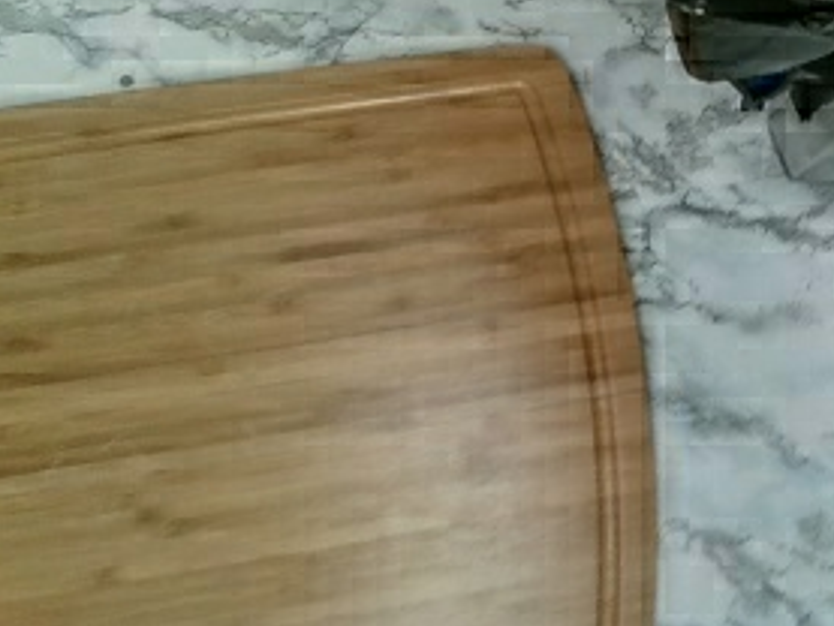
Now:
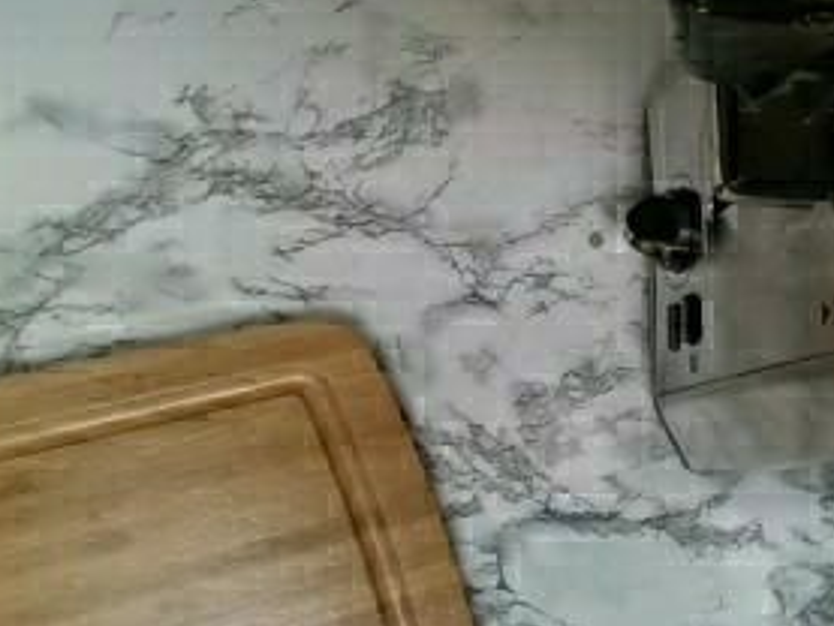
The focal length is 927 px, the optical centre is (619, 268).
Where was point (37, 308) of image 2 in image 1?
[355, 29]
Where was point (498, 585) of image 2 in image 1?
[645, 249]
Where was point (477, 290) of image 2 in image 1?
[645, 40]
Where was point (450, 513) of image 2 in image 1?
[615, 196]
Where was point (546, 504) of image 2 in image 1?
[684, 198]
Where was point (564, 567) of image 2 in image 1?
[694, 243]
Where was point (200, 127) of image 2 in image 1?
out of view
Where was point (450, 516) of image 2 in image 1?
[615, 198]
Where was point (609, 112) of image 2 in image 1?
out of view
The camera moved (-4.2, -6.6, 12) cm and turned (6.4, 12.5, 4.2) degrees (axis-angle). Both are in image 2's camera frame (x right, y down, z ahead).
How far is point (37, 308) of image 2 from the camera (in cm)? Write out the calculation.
Same point in image 1: (355, 29)
Lens distortion: small
With the camera's turn undone = (355, 29) rotated by (-6.4, -12.5, -4.2) degrees = (112, 149)
Parallax in y = 149 - 308 = -159 px
Pixels from centre = 149 - 268 = -119 px
Depth = (focal length * move down - pixels from centre * move ahead) / parallax = (927 * (-6.6) - (-119) * 12) / (-159) = (-6118.2 - (-1428)) / (-159) = -4690.2 / (-159) = 29.5 cm
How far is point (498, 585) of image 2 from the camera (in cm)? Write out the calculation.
Same point in image 1: (645, 249)
Lens distortion: small
With the camera's turn undone = (645, 249) rotated by (-6.4, -12.5, -4.2) degrees = (443, 359)
Parallax in y = 359 - 585 = -226 px
Pixels from centre = 359 - 268 = 91 px
Depth = (focal length * move down - pixels from centre * move ahead) / parallax = (927 * (-6.6) - 91 * 12) / (-226) = (-6118.2 - 1092) / (-226) = -7210.2 / (-226) = 31.9 cm
